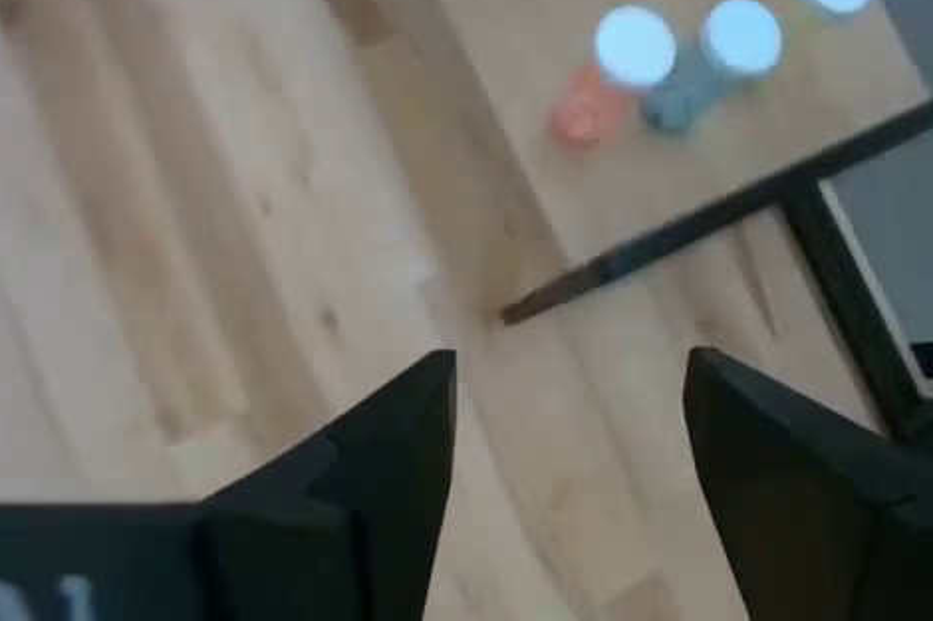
Is the target, the pale bluish cap at pixel (634, 44), left or right of where the fingers are?
A. left B. right
B
I'd like to know the vertical offset, gripper frame, from my fingers' line to the pale bluish cap at pixel (634, 44).
A. 0.05 metres down B. 0.05 metres up
B
how far ahead along the gripper direction is the pale bluish cap at pixel (634, 44)
A. 0.12 metres B. 0.07 metres C. 0.04 metres
A
